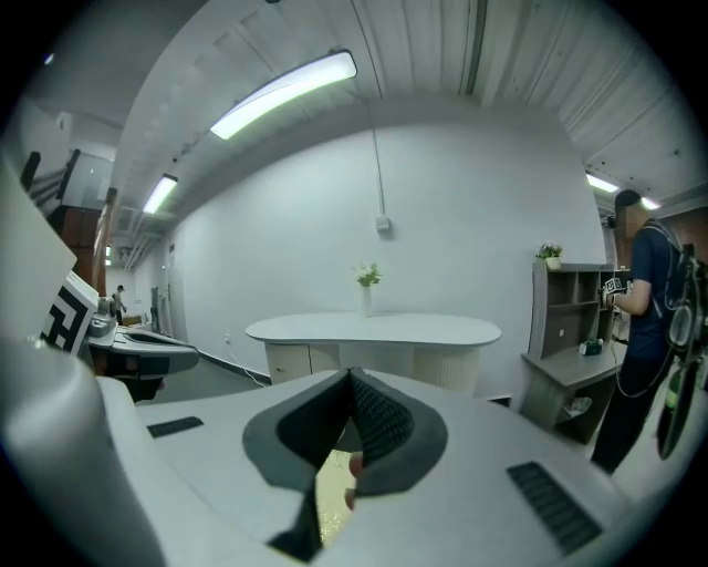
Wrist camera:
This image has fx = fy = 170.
Seen from the camera, the point at 440,140 lies at a depth of 87 cm.
The distance from the camera to the point at 238,278 is 142 cm.
From the viewpoint of this photo, the point at 318,165 is 114 cm away.
The camera depth at the point at 500,318 is 82 cm.
The point at 220,341 lies at roughly 158 cm from the camera.
The distance from the camera to the point at 266,214 comes out to 130 cm.
The estimated depth of the point at 340,197 from the camera is 110 cm.
